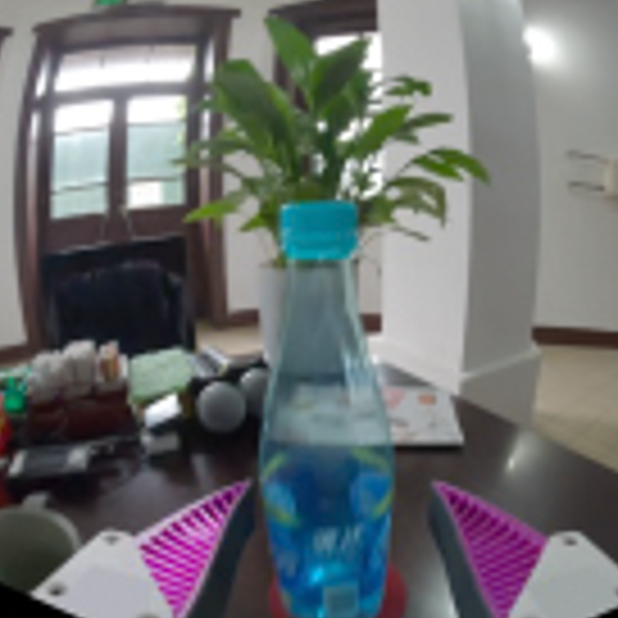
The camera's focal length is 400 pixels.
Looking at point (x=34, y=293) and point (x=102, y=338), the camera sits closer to point (x=102, y=338).
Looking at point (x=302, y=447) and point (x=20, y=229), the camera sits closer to point (x=302, y=447).
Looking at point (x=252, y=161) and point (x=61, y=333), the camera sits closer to point (x=61, y=333).
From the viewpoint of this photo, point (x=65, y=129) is 9.2 ft away.
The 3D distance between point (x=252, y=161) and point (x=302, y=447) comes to 11.4 ft.
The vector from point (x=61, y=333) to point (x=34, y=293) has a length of 8.4 ft.
